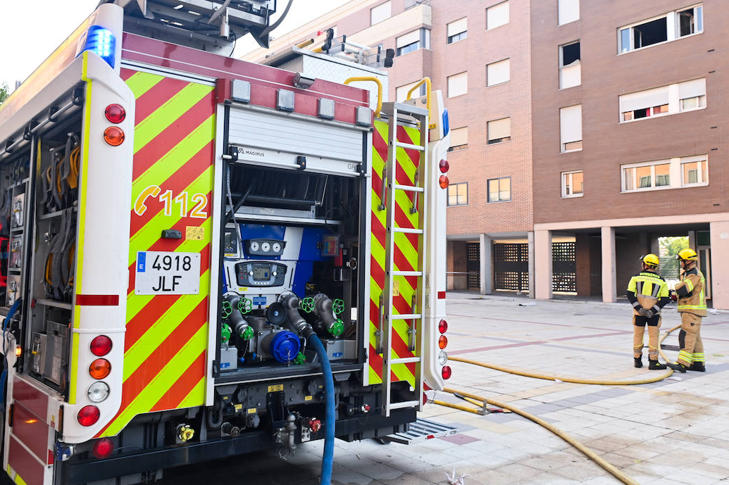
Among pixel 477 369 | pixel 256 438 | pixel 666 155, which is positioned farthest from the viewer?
pixel 666 155

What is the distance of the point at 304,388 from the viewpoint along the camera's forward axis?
14.3ft

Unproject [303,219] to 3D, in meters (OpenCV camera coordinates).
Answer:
(-0.44, -0.17, 4.77)

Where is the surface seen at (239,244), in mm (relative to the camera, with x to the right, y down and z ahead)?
(-853, 12, 4499)

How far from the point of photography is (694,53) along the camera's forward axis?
23.8m

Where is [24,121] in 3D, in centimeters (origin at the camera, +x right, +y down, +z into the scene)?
(-228, -81, 442)

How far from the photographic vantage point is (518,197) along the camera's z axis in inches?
1203

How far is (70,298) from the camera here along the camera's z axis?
3.84 meters

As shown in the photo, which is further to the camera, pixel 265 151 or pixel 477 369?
pixel 477 369

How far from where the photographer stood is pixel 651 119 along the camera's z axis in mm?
25050

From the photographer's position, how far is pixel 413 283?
498 centimetres

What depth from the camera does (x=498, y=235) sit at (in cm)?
3245

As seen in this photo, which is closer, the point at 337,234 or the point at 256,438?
the point at 256,438

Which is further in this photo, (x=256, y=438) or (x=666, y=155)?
(x=666, y=155)

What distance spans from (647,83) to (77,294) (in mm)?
25869

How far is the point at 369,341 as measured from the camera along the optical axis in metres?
4.70

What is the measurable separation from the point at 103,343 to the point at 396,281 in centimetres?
214

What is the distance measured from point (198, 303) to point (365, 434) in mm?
1593

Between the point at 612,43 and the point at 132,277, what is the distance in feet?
88.0

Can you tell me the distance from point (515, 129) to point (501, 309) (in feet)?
36.1

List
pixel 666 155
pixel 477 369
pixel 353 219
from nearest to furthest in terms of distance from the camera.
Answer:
pixel 353 219 < pixel 477 369 < pixel 666 155

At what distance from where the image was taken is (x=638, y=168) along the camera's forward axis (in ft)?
84.5

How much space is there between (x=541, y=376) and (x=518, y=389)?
82cm
